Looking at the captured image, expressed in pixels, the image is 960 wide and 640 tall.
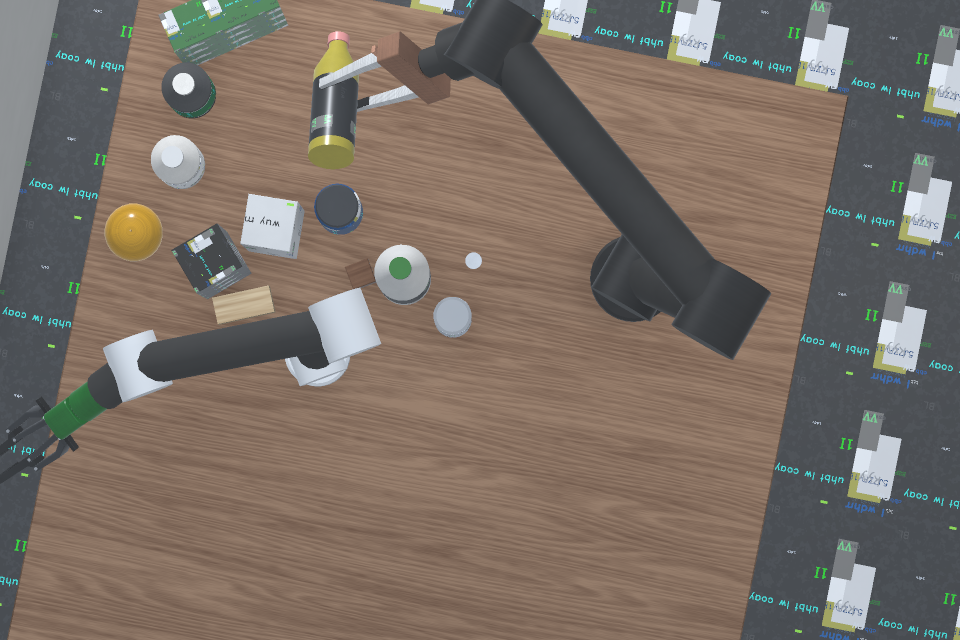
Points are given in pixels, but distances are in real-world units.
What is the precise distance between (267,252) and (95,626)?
590mm

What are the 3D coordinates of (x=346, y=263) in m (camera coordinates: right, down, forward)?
(-0.191, -0.081, 4.991)

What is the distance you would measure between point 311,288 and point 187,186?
22.9 cm

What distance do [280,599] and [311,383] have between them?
31.3 centimetres

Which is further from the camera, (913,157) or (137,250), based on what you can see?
(913,157)

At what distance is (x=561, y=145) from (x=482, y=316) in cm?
44.7

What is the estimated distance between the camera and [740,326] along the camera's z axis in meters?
4.578

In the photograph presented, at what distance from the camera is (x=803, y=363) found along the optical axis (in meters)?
5.751

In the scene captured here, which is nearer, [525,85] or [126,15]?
[525,85]

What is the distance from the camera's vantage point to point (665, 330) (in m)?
4.988

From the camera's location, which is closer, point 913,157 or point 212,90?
point 212,90

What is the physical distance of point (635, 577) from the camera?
16.322 feet

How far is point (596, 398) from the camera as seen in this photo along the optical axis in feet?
16.352

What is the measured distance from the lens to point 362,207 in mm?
4978

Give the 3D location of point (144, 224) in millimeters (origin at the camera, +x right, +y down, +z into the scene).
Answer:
(-474, -135, 4920)

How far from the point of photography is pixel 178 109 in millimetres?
4891

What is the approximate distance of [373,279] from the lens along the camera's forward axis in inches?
195.07

